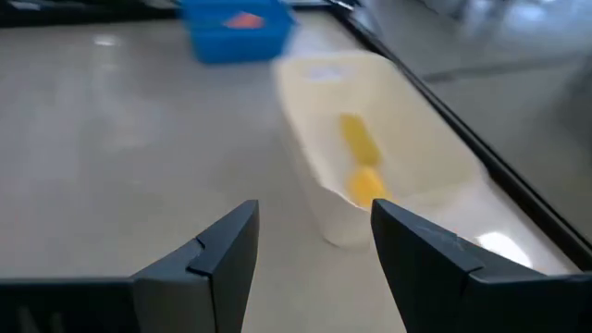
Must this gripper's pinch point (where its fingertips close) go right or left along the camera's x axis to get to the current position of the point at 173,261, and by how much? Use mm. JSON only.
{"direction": "left", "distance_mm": 36}

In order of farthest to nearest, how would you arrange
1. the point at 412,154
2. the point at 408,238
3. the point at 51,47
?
the point at 51,47 > the point at 412,154 > the point at 408,238

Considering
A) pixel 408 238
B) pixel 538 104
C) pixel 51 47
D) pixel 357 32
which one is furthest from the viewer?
pixel 538 104

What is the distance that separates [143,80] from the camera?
38.2 cm

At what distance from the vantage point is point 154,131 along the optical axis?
0.33 meters

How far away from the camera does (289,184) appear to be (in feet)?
1.03

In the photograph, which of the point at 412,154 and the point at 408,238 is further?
the point at 412,154

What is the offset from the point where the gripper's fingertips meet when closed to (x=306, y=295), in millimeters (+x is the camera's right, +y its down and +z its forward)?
(0, 89, 139)

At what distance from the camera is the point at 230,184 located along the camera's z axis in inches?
11.95

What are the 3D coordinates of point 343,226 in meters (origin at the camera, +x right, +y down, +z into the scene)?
(0.041, 0.050, 0.246)

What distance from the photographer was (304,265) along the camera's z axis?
26.4 cm

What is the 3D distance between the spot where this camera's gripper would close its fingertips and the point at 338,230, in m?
0.15

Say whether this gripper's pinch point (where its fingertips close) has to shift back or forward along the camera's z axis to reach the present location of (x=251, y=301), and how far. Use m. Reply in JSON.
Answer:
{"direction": "forward", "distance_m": 0.129}

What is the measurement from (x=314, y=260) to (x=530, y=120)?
2.21m

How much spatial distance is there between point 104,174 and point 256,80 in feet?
0.73

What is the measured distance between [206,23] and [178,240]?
0.35 metres

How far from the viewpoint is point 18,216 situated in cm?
25.1

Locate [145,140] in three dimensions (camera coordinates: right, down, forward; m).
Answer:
(-0.158, -0.026, 0.322)

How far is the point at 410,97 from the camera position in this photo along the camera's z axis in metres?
0.32

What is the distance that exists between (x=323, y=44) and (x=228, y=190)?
1.069 ft

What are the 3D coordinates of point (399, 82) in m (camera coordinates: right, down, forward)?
(0.116, -0.090, 0.330)

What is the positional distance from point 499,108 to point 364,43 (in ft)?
6.04

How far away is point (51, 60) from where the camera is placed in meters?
0.38

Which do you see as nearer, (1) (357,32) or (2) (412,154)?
(2) (412,154)

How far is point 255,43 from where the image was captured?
1.371ft

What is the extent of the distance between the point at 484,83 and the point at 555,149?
626 mm

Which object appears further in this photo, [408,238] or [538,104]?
[538,104]
